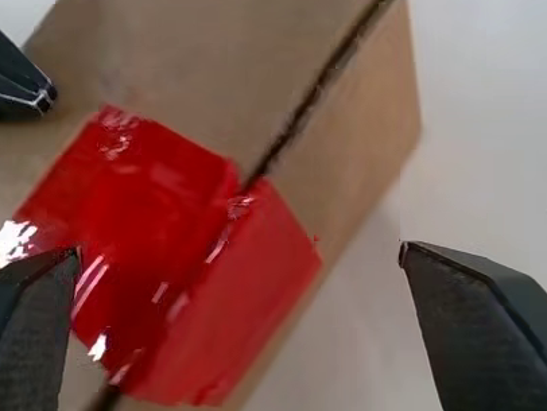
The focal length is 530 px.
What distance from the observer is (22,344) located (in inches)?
2.67

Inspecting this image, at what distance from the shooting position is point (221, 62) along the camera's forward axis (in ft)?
0.382

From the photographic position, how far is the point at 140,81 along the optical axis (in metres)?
0.122

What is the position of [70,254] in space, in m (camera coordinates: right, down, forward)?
(-0.035, 0.008, 0.089)

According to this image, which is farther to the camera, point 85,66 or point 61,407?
point 85,66

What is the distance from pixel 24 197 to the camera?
11.9 centimetres

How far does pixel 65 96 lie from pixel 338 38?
2.68 inches

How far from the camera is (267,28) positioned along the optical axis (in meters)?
0.116

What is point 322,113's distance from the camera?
4.23 inches

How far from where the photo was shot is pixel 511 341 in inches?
2.78

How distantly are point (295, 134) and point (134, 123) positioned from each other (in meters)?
0.038

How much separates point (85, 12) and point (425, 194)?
0.337 ft

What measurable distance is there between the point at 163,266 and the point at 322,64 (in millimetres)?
51

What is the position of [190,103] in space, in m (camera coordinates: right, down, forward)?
(-0.018, -0.022, 0.115)

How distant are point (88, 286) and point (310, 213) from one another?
5.0 centimetres

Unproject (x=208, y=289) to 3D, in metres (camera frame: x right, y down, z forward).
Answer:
(-0.012, 0.016, 0.099)

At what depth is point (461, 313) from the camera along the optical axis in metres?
0.084

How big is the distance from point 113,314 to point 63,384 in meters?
0.016

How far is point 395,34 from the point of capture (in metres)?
0.117
